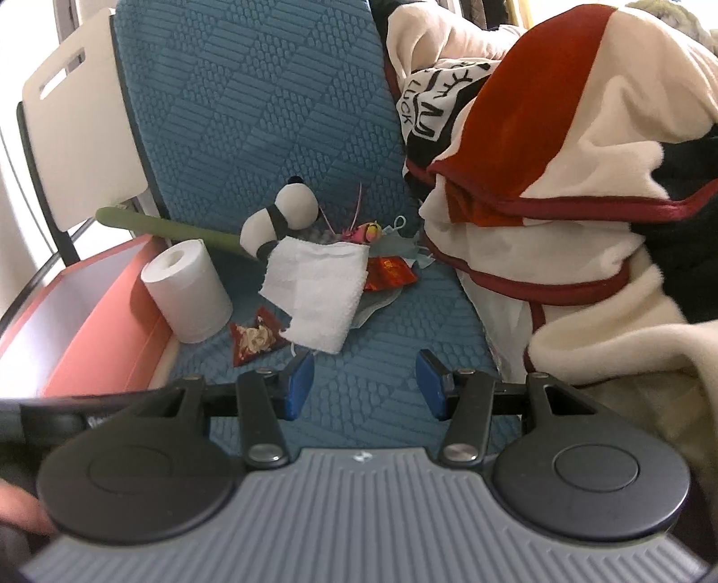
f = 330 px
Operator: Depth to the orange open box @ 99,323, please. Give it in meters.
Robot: Roughly 0.283 meters.
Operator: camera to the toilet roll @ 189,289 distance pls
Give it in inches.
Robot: Roughly 14.1 inches.
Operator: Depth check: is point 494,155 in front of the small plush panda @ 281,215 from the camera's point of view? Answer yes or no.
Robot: Yes.
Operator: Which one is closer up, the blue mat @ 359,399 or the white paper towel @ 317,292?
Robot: The blue mat.
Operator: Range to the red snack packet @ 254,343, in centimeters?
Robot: Roughly 34.5 centimeters.
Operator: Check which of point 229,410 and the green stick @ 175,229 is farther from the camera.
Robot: The green stick @ 175,229.
